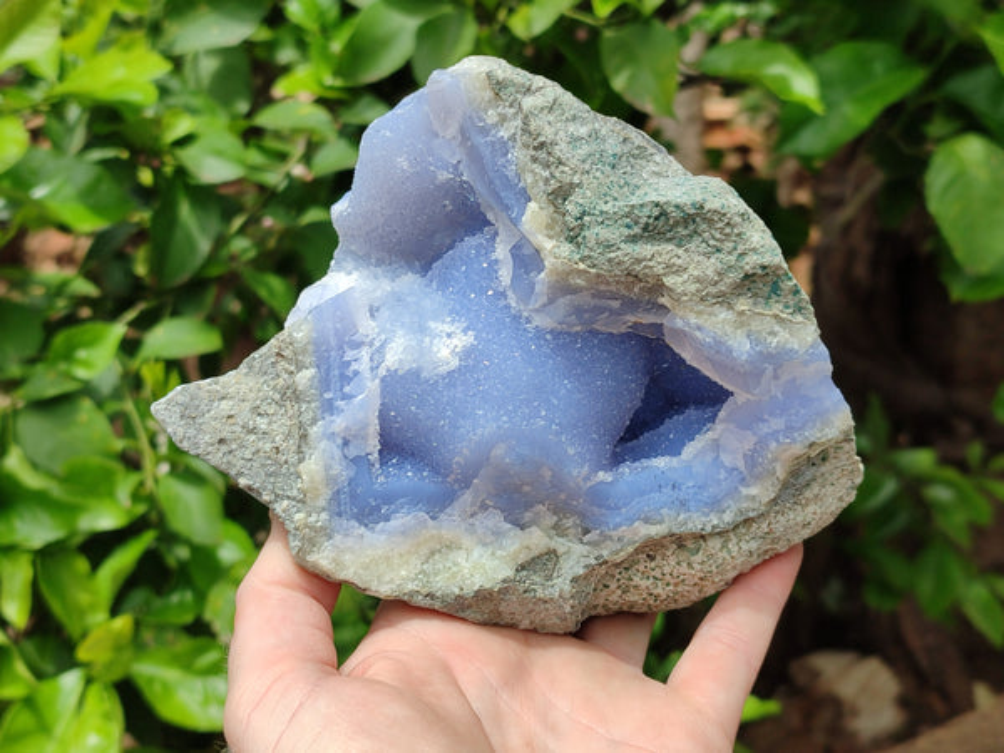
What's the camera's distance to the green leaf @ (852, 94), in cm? roughly 59.1 centimeters
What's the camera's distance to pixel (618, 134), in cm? roughly 51.6 centimeters
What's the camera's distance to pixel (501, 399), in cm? roughly 52.5 centimeters
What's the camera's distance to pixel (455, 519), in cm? roughly 53.7 centimeters
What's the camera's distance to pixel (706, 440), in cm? roughly 53.8 centimeters
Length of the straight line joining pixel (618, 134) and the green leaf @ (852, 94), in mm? roughly 127 millimeters
